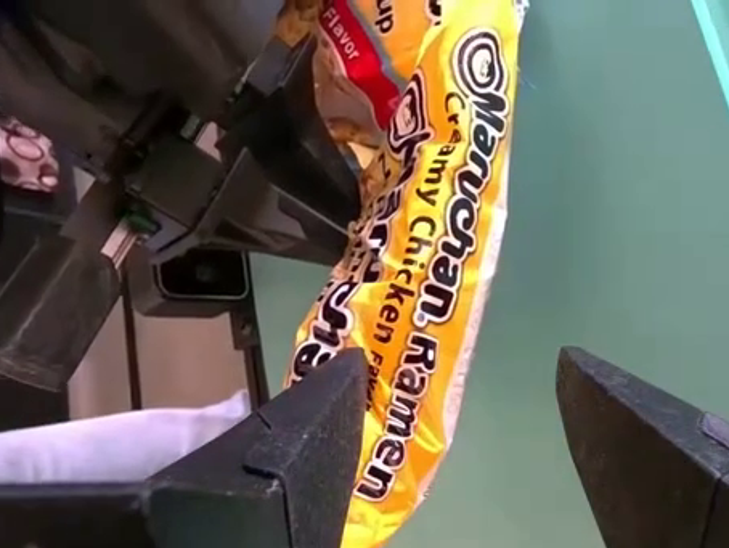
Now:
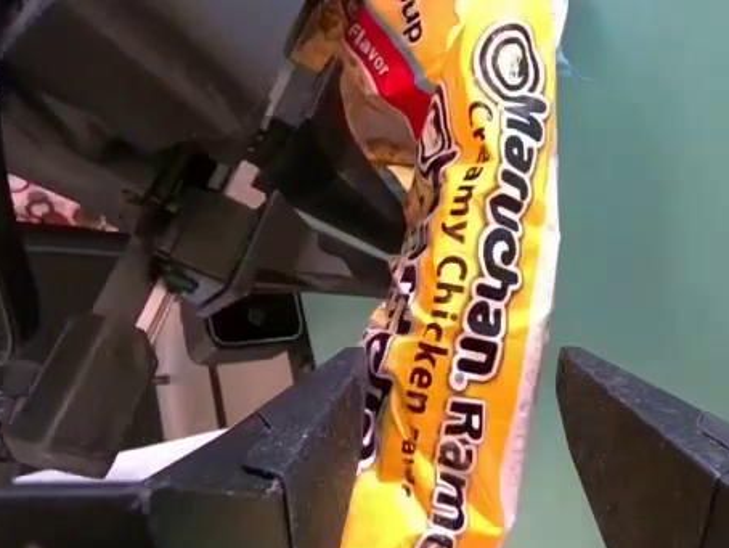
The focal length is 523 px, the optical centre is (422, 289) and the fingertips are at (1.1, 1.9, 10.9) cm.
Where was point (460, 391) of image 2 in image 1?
[420, 327]
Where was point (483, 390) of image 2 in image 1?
[438, 330]
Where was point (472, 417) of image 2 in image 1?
[428, 350]
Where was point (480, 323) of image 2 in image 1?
[442, 274]
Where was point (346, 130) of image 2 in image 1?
[312, 105]
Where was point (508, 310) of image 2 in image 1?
[463, 267]
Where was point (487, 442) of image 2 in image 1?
[437, 374]
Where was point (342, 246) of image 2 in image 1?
[299, 210]
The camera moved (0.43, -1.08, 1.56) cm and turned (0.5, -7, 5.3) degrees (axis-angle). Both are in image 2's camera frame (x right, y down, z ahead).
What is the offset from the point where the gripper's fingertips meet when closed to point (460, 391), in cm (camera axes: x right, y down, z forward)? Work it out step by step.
In image 1: (420, 327)
Lens distortion: small
Corrected for the turn = (420, 327) rotated by (-0.5, 7, -5.3) degrees = (488, 329)
Parallax in y = 329 - 391 = -62 px
Pixels from centre = 329 - 289 = 40 px
Depth = (focal length * move down - pixels from centre * move ahead) / parallax = (523 * (-1.08) - 40 * 1.56) / (-62) = (-564.84 - 62.4) / (-62) = -627.24 / (-62) = 10.1 cm
Right of the camera = (x - centre x) * depth / focal length = (460 - 422) * 10.1 / 523 = 0.7 cm
Down from the camera = (y - centre y) * depth / focal length = (391 - 289) * 10.1 / 523 = 2.0 cm
Offset = (right, down, depth) - fingertips = (0.7, 2.0, 10.1) - (1.1, 1.9, 10.9) = (-0.4, 0.1, -0.8) cm
Between the fingers? yes
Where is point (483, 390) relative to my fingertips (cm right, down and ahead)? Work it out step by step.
In image 1: (438, 330)
Lens distortion: small
Corrected for the turn = (438, 330) rotated by (-0.5, 7, -5.3) degrees = (506, 330)
Parallax in y = 330 - 390 = -60 px
Pixels from centre = 330 - 289 = 41 px
Depth = (focal length * move down - pixels from centre * move ahead) / parallax = (523 * (-1.08) - 41 * 1.56) / (-60) = (-564.84 - 63.96) / (-60) = -628.8 / (-60) = 10.5 cm
Right of the camera = (x - centre x) * depth / focal length = (483 - 422) * 10.5 / 523 = 1.2 cm
Down from the camera = (y - centre y) * depth / focal length = (390 - 289) * 10.5 / 523 = 2.0 cm
Offset = (right, down, depth) - fingertips = (1.2, 2.0, 10.5) - (1.1, 1.9, 10.9) = (0.1, 0.1, -0.4) cm
Between the fingers? yes
